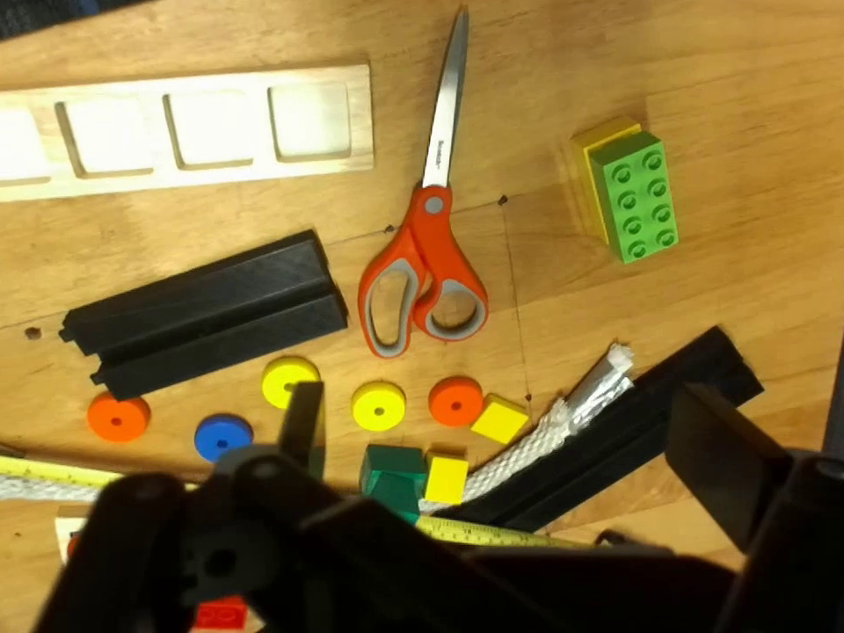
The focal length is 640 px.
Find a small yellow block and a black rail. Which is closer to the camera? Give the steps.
Small yellow block: at (446, 478), depth ≈ 46.1 cm
Black rail: at (208, 317), depth ≈ 38.4 cm
Comparison: 38.4 < 46.1
Answer: black rail
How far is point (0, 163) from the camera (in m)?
0.325
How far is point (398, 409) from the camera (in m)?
0.437
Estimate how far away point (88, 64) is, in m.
0.311
